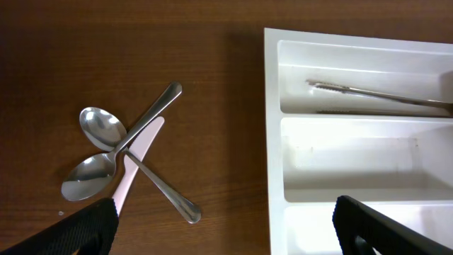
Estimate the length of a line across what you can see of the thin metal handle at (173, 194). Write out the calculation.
True size ≈ 12.1 cm
Edges: (129, 151), (198, 219)
Apparent size = sqrt((198 - 129)^2 + (219 - 151)^2) = 97 px
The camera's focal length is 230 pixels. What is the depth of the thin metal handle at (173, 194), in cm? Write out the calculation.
Depth = focal length * true size / apparent size = 230 * 12.1 / 97 = 28.7 cm
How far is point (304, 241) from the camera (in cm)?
29.3
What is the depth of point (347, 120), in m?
0.28
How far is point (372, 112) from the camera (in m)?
0.34
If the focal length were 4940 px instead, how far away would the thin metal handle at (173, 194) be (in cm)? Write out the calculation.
Depth = focal length * true size / apparent size = 4940 * 12.1 / 97 = 616.2 cm
